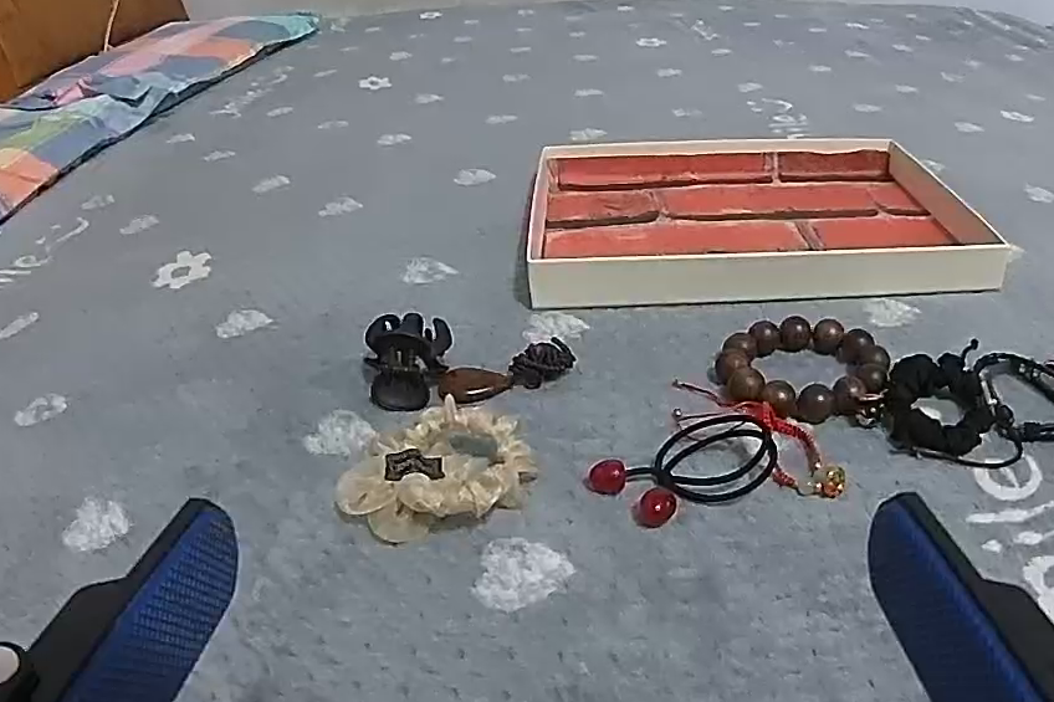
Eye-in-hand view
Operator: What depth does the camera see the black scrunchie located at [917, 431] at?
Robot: around 33.1 centimeters
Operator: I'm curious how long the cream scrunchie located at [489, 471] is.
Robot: around 8.6 centimeters
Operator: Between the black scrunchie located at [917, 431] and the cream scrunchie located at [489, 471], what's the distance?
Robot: around 20.1 centimeters
